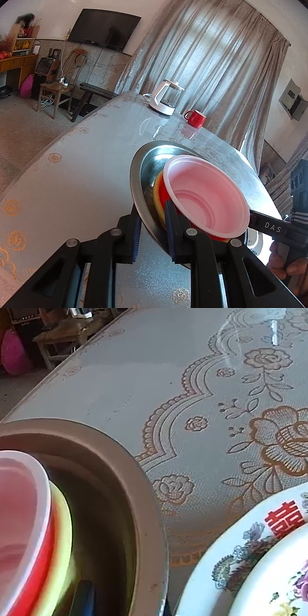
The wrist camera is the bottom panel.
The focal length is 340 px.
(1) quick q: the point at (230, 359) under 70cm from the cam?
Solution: Yes
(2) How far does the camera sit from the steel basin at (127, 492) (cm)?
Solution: Estimated at 11.8cm.
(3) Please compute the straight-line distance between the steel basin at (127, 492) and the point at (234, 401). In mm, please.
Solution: Close to 220mm.
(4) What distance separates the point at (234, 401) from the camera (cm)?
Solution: About 30.9cm.
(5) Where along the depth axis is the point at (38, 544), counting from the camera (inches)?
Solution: The depth is 3.6in.
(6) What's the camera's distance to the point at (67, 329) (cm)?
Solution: About 195.6cm from the camera.
